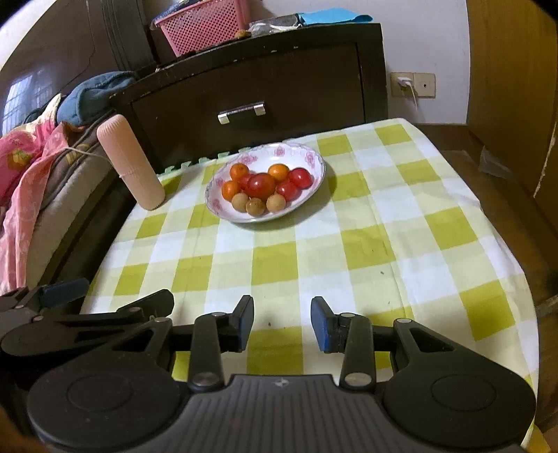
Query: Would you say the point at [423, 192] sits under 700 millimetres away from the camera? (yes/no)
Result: Yes.
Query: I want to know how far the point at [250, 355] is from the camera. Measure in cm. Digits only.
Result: 23.9
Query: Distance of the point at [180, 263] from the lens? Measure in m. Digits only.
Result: 0.340
